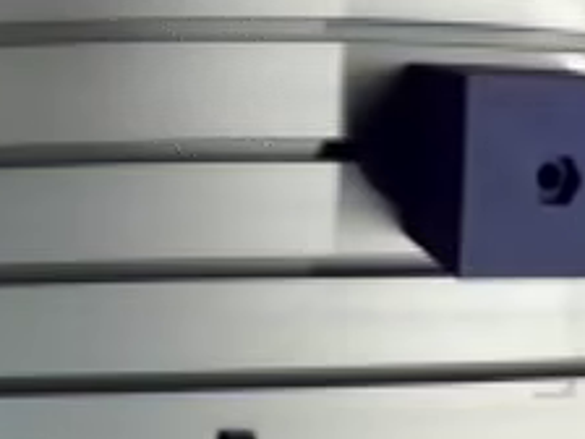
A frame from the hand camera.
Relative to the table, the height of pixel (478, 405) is 0 millimeters.
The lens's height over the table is 408 millimeters.
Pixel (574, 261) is 70 millimeters above the table.
